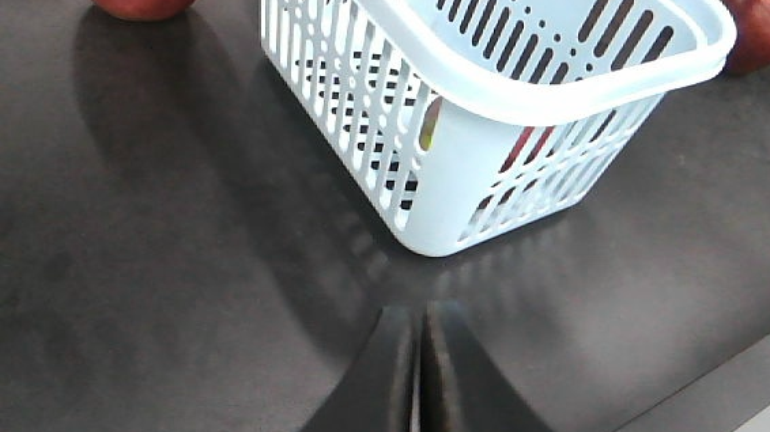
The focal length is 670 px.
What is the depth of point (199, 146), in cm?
41.1
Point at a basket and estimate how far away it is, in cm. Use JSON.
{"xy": [476, 45], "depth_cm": 51.7}
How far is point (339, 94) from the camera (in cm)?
38.1
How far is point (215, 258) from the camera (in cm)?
36.0
